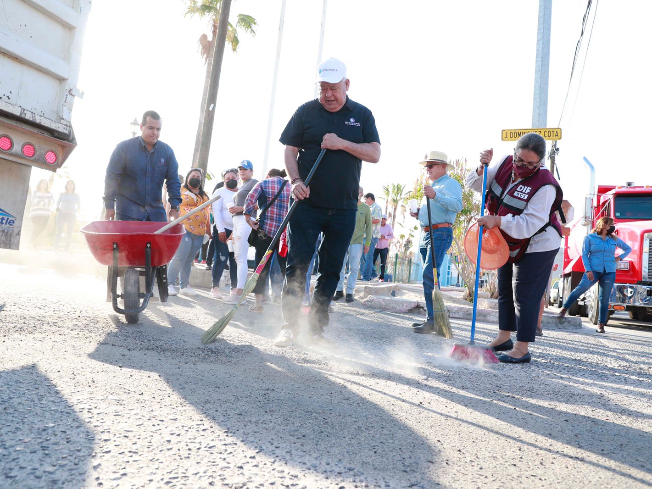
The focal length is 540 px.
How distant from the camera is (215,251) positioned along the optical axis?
317 inches

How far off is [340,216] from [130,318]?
1.98 m

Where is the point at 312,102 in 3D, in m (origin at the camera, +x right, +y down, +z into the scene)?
(-0.11, -1.17, 4.46)

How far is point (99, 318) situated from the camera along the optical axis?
469 cm

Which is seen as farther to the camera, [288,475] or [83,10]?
[83,10]

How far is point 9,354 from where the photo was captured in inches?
117

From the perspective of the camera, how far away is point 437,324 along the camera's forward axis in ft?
17.7

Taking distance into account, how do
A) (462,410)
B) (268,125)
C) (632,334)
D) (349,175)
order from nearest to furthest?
1. (462,410)
2. (349,175)
3. (632,334)
4. (268,125)

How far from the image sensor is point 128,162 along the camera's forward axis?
5.11 metres

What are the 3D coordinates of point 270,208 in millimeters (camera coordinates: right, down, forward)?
(-668, -439, 6499)

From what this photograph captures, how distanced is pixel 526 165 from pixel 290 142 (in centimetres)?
187

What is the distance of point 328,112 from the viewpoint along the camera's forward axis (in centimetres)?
441

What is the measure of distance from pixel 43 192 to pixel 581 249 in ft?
39.7

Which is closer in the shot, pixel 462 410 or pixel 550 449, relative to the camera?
pixel 550 449

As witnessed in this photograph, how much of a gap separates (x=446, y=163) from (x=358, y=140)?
2243 mm

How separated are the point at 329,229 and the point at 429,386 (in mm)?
1670

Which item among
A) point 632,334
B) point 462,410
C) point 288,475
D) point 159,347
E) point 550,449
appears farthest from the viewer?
point 632,334

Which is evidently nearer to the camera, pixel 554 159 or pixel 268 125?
pixel 554 159

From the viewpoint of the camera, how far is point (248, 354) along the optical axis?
12.2ft

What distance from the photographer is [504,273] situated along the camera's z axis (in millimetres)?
4628

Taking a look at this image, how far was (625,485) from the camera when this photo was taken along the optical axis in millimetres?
1938

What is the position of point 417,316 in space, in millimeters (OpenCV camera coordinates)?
(1364, 1068, 8057)

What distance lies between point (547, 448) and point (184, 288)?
6.43 meters
